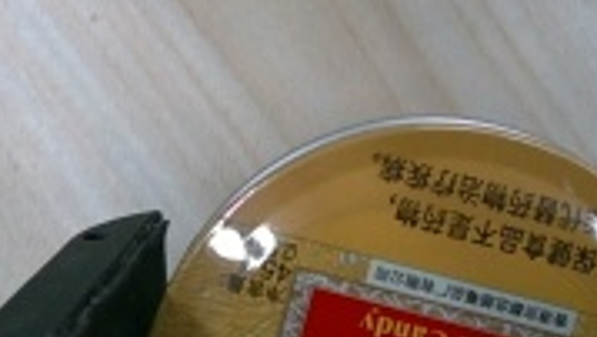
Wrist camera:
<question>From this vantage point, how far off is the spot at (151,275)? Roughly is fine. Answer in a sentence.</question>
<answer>In this image, the depth of the spot at (151,275) is roughly 9 cm.</answer>
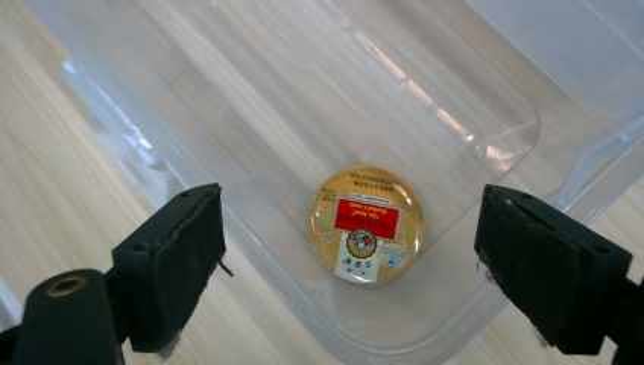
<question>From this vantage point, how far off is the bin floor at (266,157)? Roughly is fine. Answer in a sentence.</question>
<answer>In this image, the depth of the bin floor at (266,157) is roughly 23 cm.</answer>
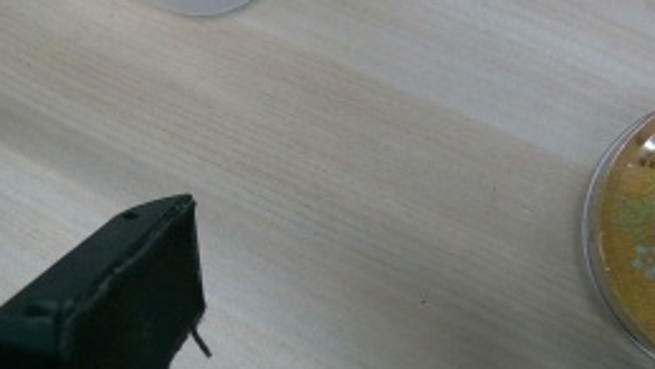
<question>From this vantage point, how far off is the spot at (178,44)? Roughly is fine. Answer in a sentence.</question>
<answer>In this image, the depth of the spot at (178,44) is roughly 18 cm.</answer>
